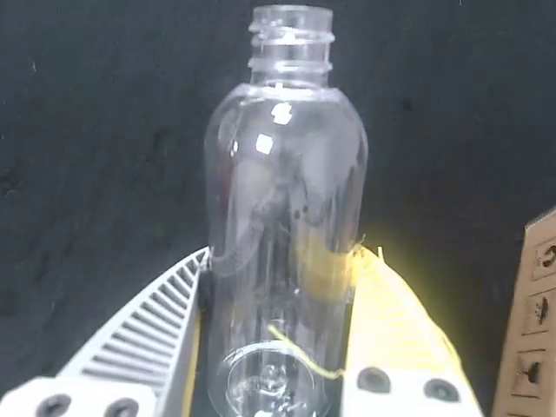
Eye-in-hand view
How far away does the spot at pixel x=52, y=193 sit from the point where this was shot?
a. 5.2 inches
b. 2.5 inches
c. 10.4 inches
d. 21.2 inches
c.
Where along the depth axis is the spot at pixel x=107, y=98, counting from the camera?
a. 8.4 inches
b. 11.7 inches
b.
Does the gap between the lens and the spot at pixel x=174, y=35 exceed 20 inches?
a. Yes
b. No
b.
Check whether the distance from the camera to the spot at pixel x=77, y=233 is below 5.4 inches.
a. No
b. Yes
a.
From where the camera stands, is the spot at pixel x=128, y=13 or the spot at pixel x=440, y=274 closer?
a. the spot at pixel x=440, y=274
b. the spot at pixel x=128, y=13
a.
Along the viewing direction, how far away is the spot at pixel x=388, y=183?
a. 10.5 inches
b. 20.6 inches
a.
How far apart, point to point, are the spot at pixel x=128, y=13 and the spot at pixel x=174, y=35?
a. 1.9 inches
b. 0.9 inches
a.
